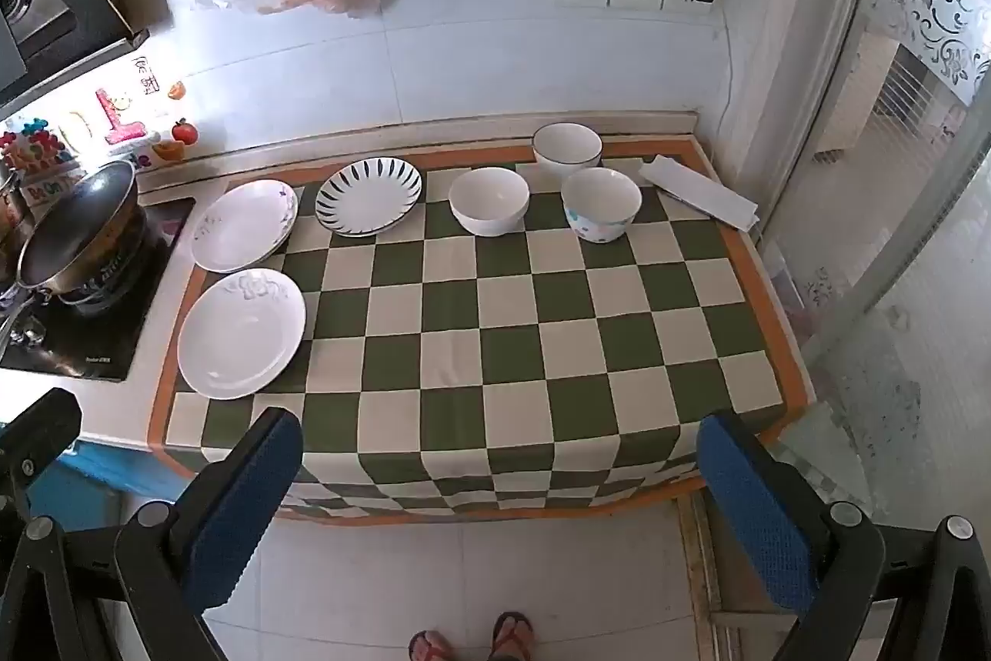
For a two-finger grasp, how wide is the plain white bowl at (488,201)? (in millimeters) 117 mm
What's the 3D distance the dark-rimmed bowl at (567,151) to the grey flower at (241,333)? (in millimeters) Somewhere around 589 mm.
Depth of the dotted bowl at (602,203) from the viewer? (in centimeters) Roughly 69.8 cm.
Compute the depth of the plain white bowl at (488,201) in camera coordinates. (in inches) 28.4 in.
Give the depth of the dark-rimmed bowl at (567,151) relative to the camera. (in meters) Looks like 0.774 m.
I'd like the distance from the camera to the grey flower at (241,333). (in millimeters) Close to 609 mm.
